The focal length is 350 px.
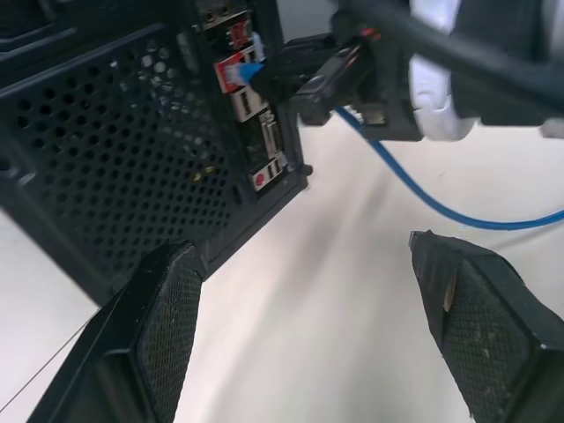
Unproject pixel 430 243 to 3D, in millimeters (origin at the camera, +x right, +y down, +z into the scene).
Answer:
(39, 8, 91)

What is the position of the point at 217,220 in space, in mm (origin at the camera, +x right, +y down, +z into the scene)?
(-46, 5, 246)

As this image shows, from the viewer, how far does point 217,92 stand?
207 mm

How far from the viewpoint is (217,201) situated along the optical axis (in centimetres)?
24.0

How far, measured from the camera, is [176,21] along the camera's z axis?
0.564 feet

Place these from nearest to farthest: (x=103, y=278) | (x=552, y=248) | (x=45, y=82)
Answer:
1. (x=45, y=82)
2. (x=103, y=278)
3. (x=552, y=248)

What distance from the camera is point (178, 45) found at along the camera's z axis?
0.583 ft

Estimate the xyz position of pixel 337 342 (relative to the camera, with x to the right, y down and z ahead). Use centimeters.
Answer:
(3.3, 7.8, 21.0)

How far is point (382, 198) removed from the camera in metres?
0.288

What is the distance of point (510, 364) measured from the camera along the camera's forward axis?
60 millimetres

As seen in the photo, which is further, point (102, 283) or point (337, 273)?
point (337, 273)

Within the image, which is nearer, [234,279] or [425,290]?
[425,290]

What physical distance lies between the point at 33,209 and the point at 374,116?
157 millimetres

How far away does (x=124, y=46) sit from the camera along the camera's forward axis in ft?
0.518

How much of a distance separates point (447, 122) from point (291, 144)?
6.66 inches

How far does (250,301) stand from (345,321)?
2.62 inches

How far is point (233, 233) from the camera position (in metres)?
0.266

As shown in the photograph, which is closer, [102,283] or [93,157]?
[93,157]

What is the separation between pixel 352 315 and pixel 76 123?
0.609 feet

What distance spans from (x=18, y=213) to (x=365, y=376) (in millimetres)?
191

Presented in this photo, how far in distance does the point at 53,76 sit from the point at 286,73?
10.1 centimetres

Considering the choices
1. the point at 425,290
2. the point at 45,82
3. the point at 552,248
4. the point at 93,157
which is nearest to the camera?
the point at 425,290

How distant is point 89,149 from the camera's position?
163 mm
